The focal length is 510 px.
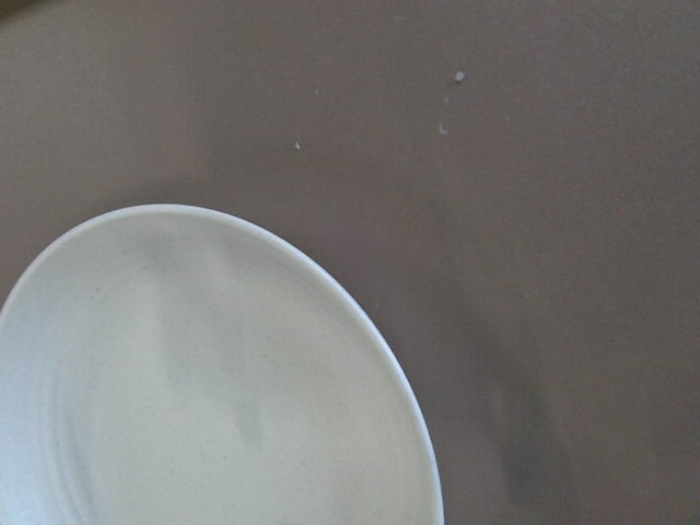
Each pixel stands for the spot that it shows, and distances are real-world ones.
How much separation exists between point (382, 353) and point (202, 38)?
0.14 metres

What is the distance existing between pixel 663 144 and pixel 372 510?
0.498 feet

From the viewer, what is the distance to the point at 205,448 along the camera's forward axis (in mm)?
206

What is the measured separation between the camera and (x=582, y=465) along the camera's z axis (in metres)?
0.16

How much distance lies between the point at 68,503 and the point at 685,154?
0.28m

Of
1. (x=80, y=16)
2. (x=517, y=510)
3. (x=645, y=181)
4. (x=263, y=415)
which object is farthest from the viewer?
(x=80, y=16)

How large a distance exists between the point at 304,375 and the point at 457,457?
2.39 inches

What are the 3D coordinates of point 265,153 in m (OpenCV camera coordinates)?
(-0.032, -0.040, 0.190)

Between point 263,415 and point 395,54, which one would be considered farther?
point 263,415

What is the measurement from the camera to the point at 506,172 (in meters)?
0.16

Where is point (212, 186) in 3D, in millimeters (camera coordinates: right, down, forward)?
(-55, -29, 199)

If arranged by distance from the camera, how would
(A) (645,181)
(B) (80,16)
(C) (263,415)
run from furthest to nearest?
(B) (80,16) > (C) (263,415) > (A) (645,181)

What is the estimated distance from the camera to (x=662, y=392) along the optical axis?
15.1 cm

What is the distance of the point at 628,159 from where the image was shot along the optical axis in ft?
0.49

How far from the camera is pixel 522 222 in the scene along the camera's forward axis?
161 millimetres

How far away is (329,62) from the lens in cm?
17.8

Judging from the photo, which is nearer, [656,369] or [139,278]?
[656,369]

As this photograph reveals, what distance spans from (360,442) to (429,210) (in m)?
0.09

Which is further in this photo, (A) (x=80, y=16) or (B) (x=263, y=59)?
(A) (x=80, y=16)

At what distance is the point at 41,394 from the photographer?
0.22 m

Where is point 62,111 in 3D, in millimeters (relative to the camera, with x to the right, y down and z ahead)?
(-127, -66, 223)

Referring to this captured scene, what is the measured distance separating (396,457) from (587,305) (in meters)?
0.08

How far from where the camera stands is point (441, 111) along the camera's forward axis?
0.17 meters
